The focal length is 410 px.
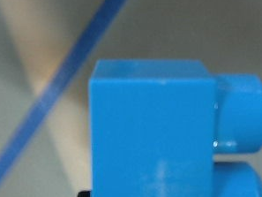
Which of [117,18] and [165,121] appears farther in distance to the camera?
[117,18]

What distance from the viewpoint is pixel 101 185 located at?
135 mm

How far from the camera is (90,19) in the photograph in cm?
22.8

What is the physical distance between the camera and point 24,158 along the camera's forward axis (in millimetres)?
255

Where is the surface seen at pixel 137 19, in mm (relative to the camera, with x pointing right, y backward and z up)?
(3, -227, 44)

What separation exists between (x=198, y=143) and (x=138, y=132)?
20 millimetres

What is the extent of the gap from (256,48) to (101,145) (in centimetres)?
13.2

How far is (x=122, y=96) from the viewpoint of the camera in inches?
5.12

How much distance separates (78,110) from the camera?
245 millimetres

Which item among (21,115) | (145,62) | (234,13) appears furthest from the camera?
(21,115)

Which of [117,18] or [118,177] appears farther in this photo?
[117,18]

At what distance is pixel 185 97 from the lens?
130 millimetres

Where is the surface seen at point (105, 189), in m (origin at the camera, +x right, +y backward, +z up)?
(-0.008, -0.135, -0.029)

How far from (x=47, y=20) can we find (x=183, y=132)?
0.129m

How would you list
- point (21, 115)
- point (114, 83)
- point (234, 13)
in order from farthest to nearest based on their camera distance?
point (21, 115), point (234, 13), point (114, 83)

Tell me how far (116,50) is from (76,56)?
0.076 ft

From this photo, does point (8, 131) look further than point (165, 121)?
Yes

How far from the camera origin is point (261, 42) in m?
0.228

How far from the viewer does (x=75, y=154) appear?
0.833 feet

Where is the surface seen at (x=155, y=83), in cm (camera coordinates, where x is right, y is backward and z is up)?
(0.8, -13.0, 0.5)

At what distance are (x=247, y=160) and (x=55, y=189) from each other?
0.119 m

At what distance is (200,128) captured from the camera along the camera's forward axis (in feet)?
0.434
